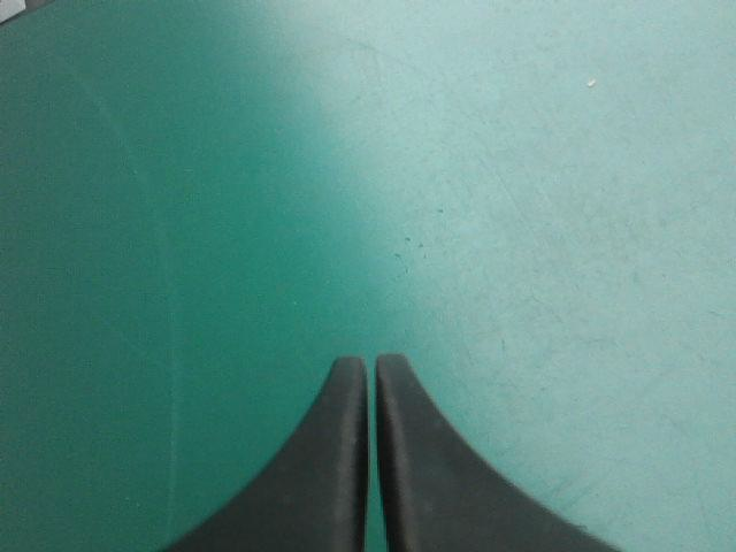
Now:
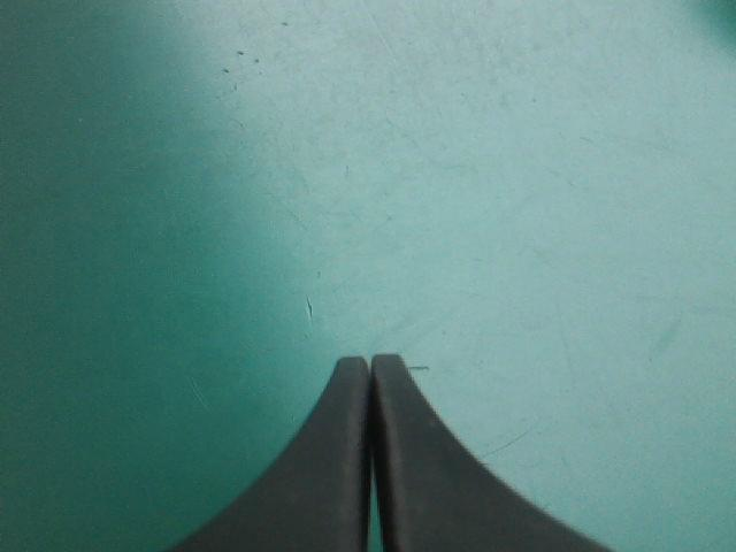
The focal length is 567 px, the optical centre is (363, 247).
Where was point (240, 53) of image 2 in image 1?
[408, 239]
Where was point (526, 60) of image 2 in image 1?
[652, 236]
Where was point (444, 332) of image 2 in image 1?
[595, 494]
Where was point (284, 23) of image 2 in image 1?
[440, 210]
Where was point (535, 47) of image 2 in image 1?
[660, 224]
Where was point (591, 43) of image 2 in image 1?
[713, 217]
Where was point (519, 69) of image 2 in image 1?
[646, 246]
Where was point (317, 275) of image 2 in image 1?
[486, 438]
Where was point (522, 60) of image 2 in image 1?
[648, 237]
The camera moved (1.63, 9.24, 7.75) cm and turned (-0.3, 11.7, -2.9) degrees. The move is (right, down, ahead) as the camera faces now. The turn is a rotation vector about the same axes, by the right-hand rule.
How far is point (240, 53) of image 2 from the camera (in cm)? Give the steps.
In image 1: (408, 239)
Lens distortion: small
With the camera's turn undone = (408, 239) rotated by (0.3, -11.7, 2.9) degrees = (292, 235)
Disparity in y = 235 − 53 = 182 px
Pixels from centre = 235 − 247 = -12 px
Depth = (focal length × move down − pixels from centre × move ahead) / disparity = (567 × 9.24 − (-12) × 7.75) / 182 = (5239.08 − (-93)) / 182 = 5332.08 / 182 = 29.3 cm
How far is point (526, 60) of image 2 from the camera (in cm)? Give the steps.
In image 1: (652, 236)
Lens distortion: small
With the camera's turn undone = (652, 236) rotated by (0.3, -11.7, 2.9) degrees = (518, 245)
Disparity in y = 245 − 60 = 185 px
Pixels from centre = 245 − 247 = -2 px
Depth = (focal length × move down − pixels from centre × move ahead) / disparity = (567 × 9.24 − (-2) × 7.75) / 185 = (5239.08 − (-15.5)) / 185 = 5254.58 / 185 = 28.4 cm
